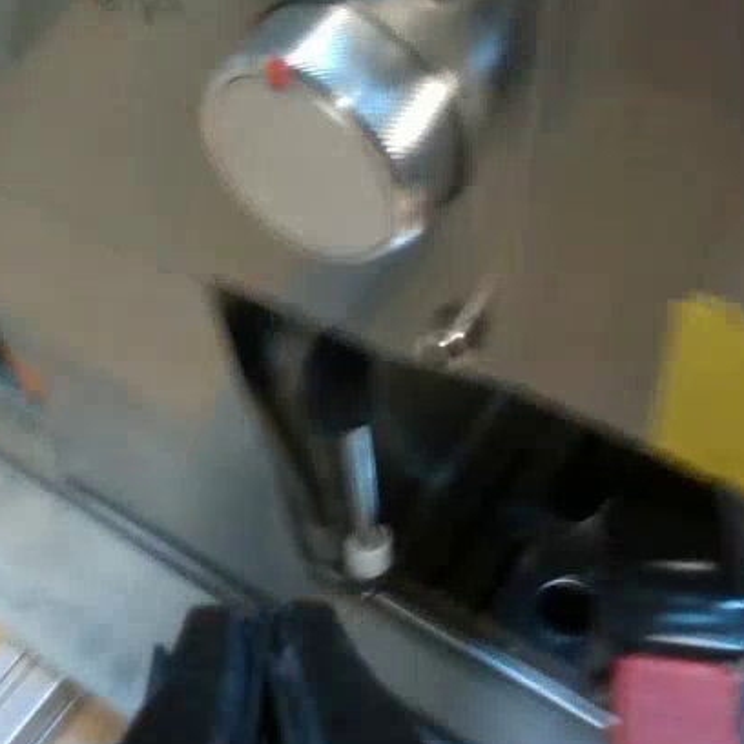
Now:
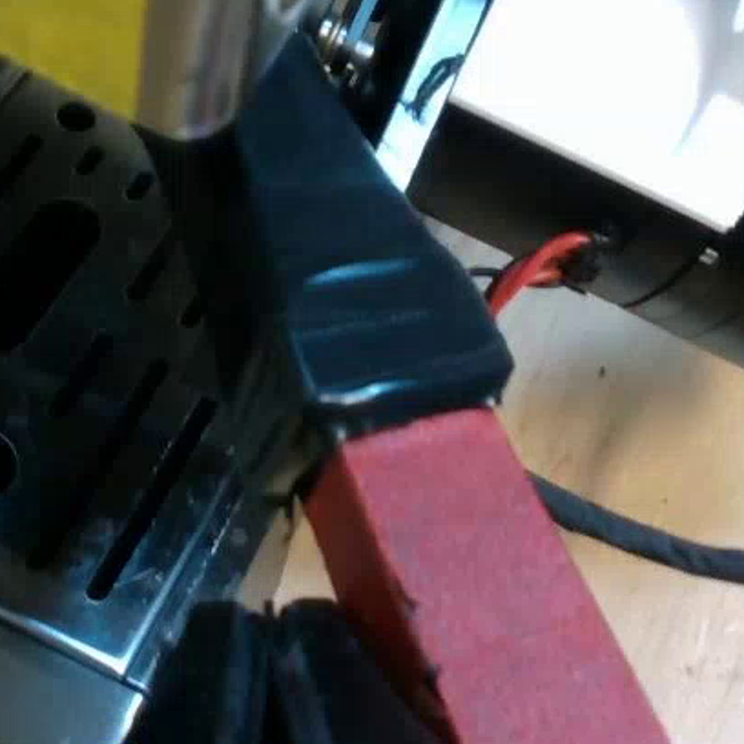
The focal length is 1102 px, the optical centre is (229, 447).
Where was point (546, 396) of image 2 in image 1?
out of view
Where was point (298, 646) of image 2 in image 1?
on the gripper
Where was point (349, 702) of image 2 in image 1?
on the gripper
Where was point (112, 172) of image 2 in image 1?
hidden
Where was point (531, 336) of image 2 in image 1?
out of view
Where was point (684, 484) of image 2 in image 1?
out of view
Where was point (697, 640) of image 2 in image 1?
out of view
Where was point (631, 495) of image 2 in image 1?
out of view
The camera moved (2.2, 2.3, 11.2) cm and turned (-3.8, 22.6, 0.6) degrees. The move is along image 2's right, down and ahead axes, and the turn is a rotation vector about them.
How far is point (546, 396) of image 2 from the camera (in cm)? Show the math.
Match in image 1: out of view, so can't triangulate
Depth by eye ≈ 37.1 cm
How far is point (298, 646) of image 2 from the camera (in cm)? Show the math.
Match in image 1: it moves with the camera, so can't triangulate
Depth by eye ≈ 10.4 cm
